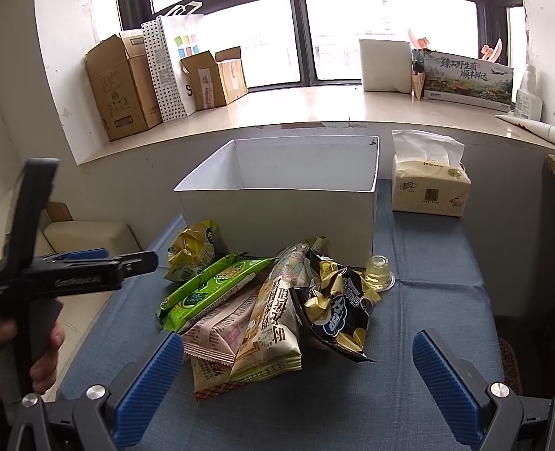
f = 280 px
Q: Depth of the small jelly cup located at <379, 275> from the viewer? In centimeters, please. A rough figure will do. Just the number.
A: 33
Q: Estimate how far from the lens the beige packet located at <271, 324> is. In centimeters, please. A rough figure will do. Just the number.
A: 21
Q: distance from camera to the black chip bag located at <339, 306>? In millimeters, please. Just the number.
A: 242
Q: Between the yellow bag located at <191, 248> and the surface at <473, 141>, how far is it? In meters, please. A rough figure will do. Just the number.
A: 0.57
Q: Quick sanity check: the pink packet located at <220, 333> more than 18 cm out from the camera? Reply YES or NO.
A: YES
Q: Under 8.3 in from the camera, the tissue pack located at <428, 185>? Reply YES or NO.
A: NO
